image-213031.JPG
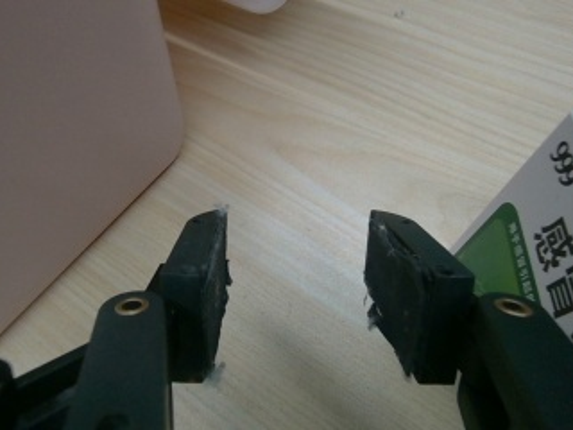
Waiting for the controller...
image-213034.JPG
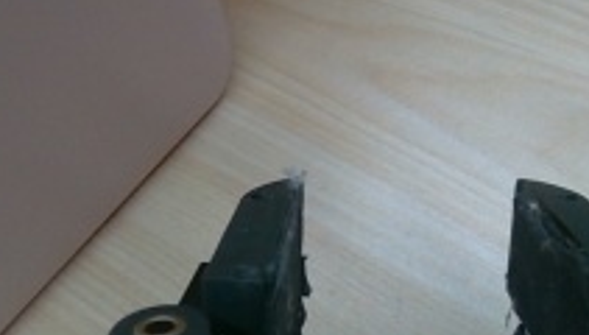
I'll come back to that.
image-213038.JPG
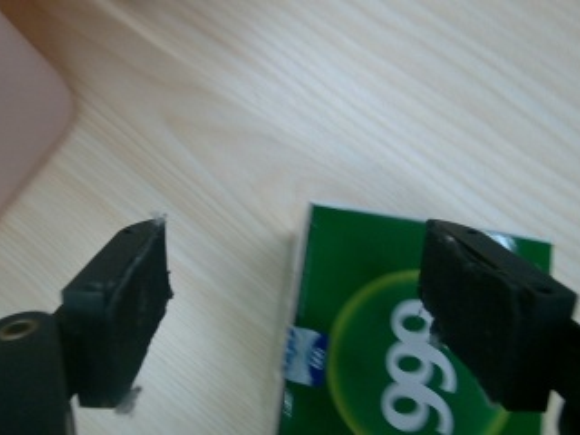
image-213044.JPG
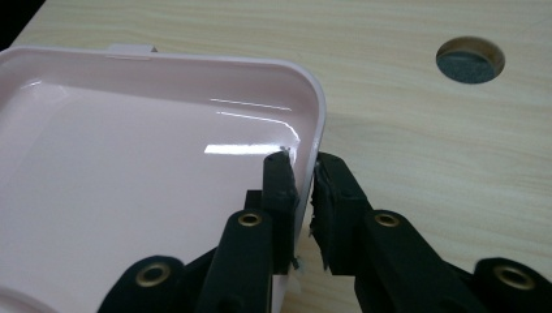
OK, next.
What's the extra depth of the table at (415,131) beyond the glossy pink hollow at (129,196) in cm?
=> Something like 4.7 cm.
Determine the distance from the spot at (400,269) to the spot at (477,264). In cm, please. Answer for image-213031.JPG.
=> About 6.4 cm, straight-line.
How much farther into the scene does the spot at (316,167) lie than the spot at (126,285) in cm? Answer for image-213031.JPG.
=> Approximately 3.1 cm.
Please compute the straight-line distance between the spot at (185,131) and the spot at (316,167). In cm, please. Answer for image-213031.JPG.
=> Approximately 6.6 cm.
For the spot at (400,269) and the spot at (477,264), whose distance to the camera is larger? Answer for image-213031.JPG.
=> I'd go with the spot at (477,264).
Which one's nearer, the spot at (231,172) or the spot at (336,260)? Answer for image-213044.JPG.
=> It looks like the spot at (336,260) is nearer.
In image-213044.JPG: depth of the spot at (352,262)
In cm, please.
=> 7.7 cm from the camera.
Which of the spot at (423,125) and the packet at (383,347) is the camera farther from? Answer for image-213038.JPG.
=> The spot at (423,125) is the farther one.
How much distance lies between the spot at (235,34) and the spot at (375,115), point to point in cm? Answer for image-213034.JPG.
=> I'd say 5.9 cm.
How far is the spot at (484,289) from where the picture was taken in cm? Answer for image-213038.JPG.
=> I'd estimate 7.5 cm.
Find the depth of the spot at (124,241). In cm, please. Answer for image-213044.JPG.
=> Roughly 15.7 cm from the viewpoint.
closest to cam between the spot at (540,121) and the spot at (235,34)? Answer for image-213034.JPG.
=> That would be the spot at (540,121).
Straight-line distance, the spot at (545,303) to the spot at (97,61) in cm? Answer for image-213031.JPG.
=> Close to 13.9 cm.
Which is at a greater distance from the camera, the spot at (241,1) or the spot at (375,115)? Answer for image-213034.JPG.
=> I think the spot at (241,1).
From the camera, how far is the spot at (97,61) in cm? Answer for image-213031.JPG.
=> It's about 11.4 cm away.
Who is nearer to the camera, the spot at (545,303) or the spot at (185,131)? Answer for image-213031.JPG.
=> Should be the spot at (545,303).
